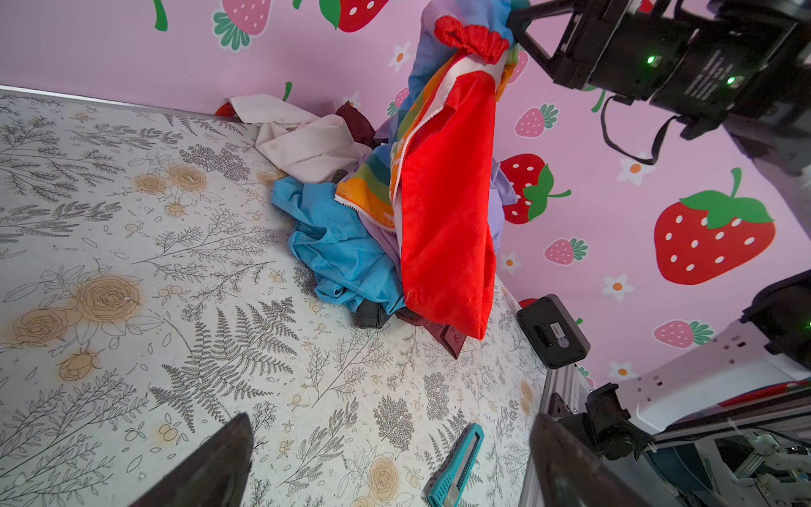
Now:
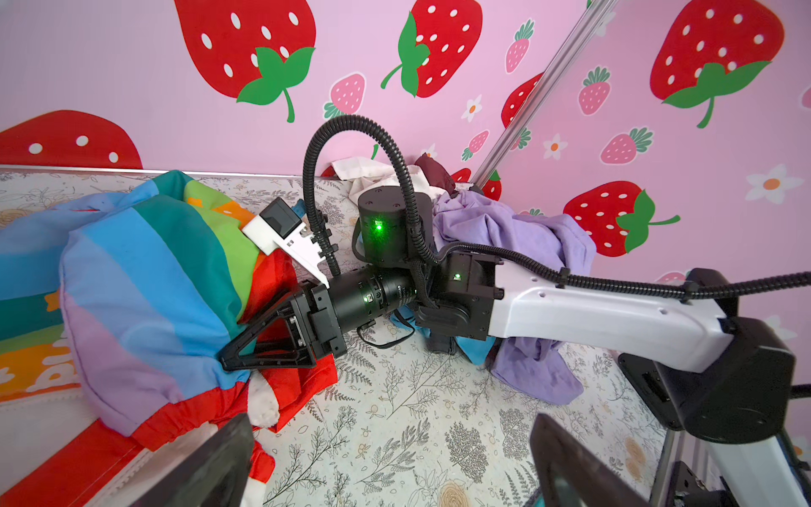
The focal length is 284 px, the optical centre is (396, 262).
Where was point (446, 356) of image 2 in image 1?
[373, 330]
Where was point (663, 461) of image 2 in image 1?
[544, 394]
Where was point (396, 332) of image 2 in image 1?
[319, 309]
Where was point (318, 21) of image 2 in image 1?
out of view
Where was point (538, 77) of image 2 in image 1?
hidden
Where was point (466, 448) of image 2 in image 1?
[394, 419]
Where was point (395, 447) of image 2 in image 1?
[321, 435]
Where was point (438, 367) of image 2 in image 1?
[366, 342]
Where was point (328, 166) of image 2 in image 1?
[225, 103]
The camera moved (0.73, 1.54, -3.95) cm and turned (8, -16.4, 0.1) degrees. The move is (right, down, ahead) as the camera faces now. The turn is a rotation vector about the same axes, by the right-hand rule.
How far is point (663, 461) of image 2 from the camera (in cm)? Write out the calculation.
Same point in image 1: (544, 394)
Lens distortion: small, but non-square pixels can throw off triangulation
Depth ≈ 48.2 cm
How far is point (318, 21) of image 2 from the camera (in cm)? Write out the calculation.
Same point in image 1: out of view, so can't triangulate
Depth ≈ 39.2 cm
